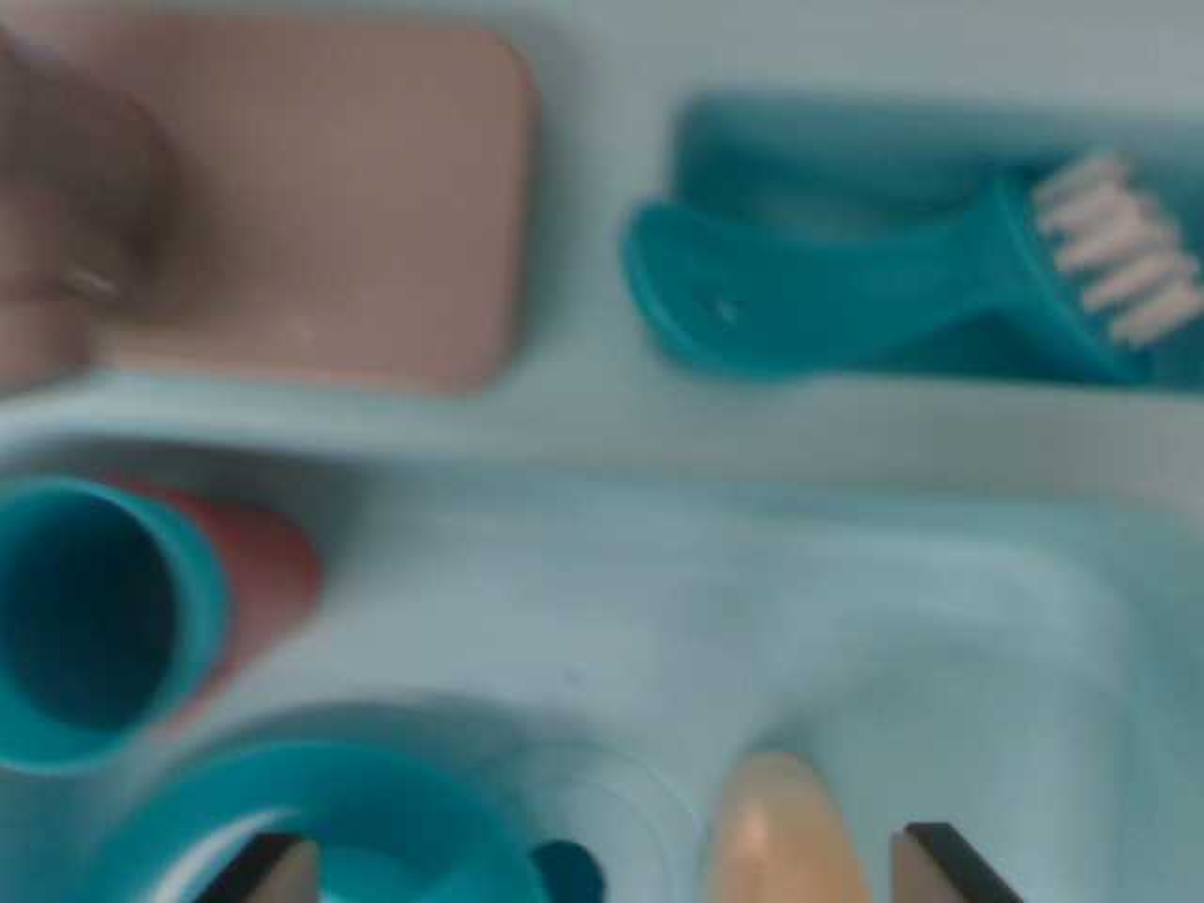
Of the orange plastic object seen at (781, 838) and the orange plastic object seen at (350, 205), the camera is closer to the orange plastic object seen at (350, 205).
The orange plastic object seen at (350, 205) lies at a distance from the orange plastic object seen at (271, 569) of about 0.075m.
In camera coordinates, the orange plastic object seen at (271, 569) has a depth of 0.198m.
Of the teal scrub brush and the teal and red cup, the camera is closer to the teal scrub brush.
